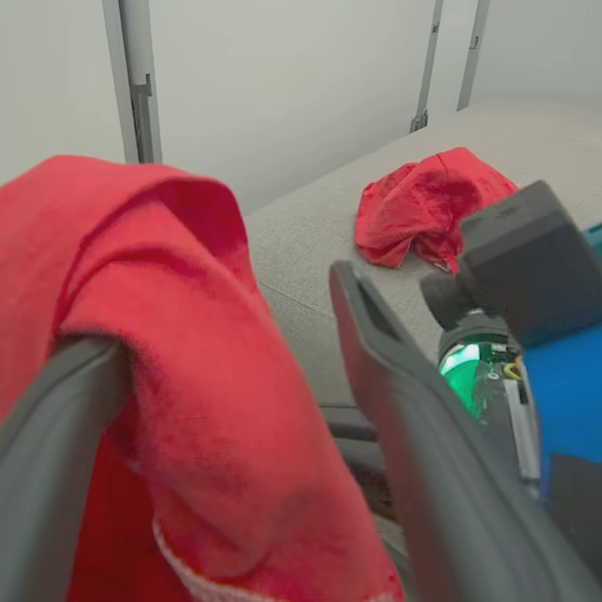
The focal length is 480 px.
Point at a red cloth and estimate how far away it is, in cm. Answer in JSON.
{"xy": [419, 202], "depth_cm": 49.1}
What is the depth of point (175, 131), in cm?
83.6
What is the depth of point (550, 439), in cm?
10.1
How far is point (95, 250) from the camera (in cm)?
8.7
